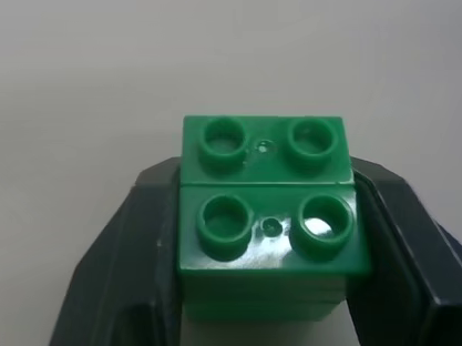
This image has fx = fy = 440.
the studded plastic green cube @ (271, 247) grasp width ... 30 millimetres
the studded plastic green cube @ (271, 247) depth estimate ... 72 millimetres
